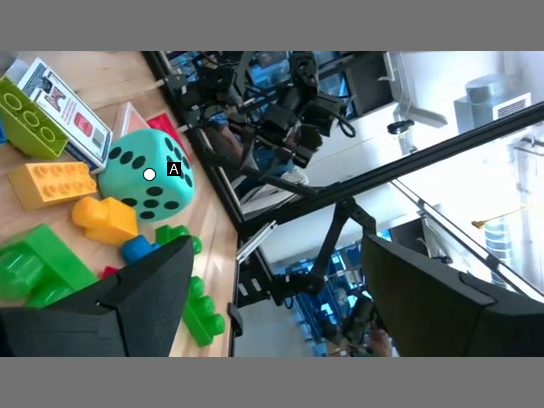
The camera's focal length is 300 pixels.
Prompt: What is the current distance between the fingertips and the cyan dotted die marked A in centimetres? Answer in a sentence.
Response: The gap from the gripper tips to the cyan dotted die marked A is around 22.8 cm.

